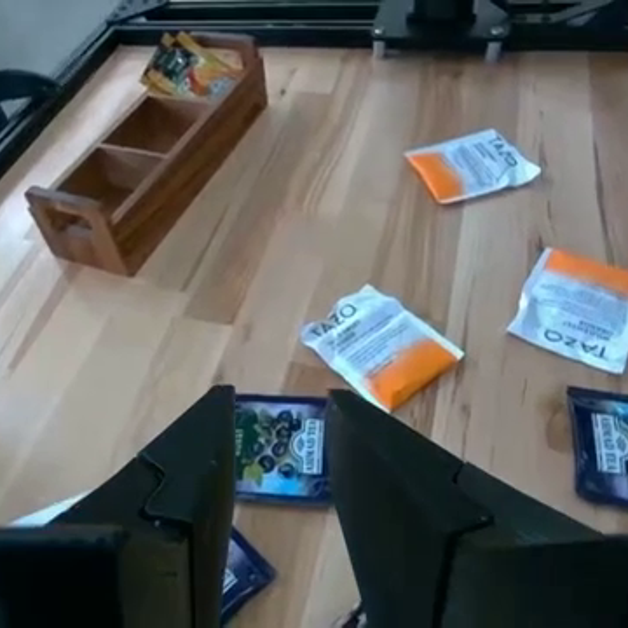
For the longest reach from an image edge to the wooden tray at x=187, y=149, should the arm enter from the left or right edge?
right
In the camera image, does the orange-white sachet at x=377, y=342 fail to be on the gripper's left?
yes
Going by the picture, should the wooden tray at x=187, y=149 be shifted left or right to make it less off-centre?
right
